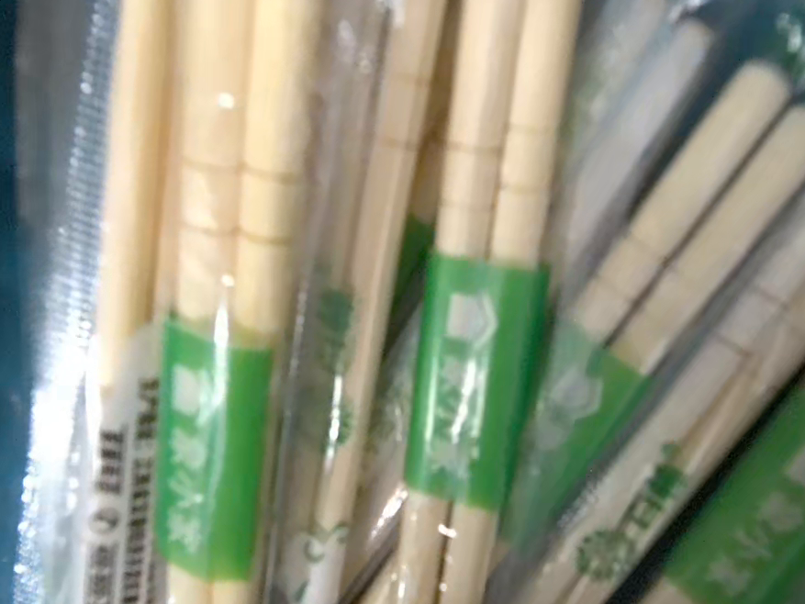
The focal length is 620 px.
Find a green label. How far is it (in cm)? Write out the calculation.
Position in the image: (484, 303)
Edge pixels: (456, 499), (490, 264)
Apparent span = √((490 - 456)² + (499 - 264)²) = 237 px
Physical span ≈ 2.6 cm
Depth = focal length × physical span / apparent span = 620 × 2.6 / 237 = 6.8 cm
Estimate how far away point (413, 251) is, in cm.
6.9
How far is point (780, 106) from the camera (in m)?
0.062
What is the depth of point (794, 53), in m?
0.062
